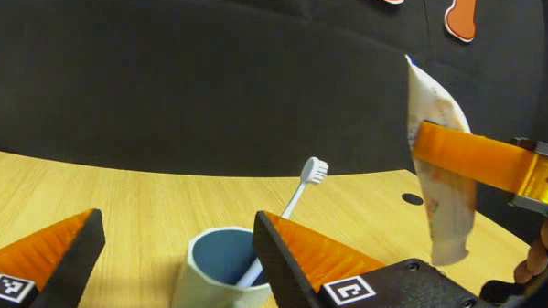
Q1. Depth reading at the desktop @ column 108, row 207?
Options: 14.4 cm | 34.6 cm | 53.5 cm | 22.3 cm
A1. 34.6 cm

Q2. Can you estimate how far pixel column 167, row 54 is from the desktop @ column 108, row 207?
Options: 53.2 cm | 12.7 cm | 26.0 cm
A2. 26.0 cm

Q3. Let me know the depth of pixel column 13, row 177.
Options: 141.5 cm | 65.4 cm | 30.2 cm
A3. 30.2 cm

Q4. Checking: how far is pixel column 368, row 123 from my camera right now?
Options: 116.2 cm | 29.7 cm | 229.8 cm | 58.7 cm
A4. 58.7 cm

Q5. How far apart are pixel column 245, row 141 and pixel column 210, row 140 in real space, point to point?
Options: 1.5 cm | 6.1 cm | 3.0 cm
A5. 6.1 cm

